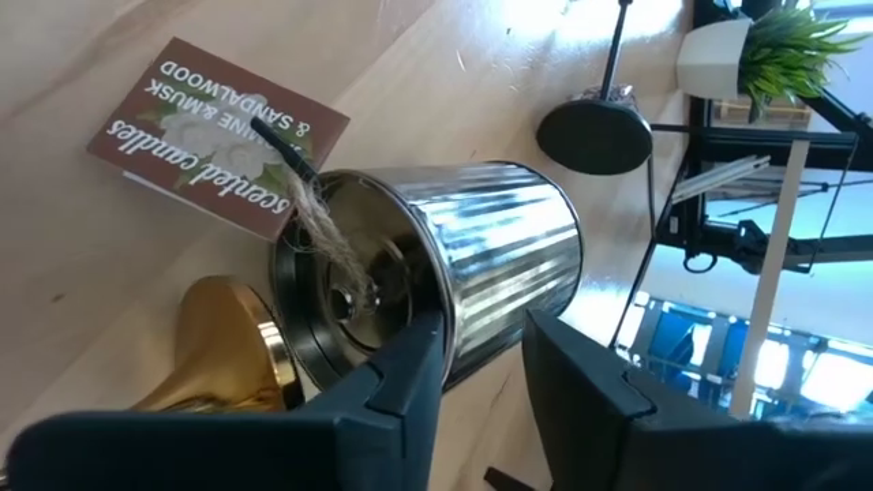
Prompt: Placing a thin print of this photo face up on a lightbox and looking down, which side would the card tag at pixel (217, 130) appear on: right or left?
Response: left

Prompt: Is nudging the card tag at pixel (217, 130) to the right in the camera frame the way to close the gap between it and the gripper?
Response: yes

